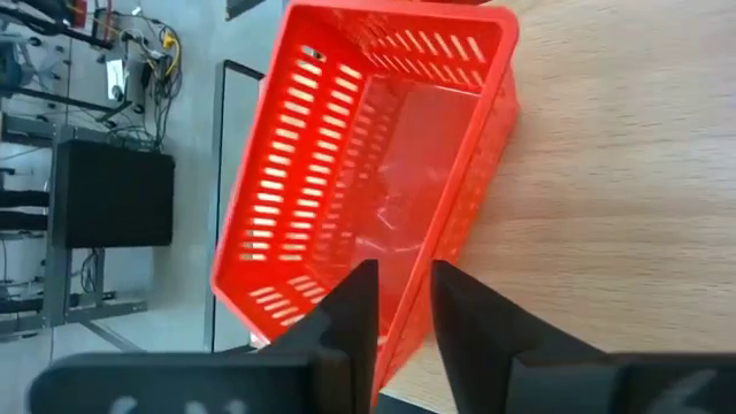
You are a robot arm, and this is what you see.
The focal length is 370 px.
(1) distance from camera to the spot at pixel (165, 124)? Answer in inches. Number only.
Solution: 95.1
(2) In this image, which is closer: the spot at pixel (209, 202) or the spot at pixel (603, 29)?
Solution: spot at pixel (603, 29)
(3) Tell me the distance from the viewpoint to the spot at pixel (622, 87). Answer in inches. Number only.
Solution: 5.6
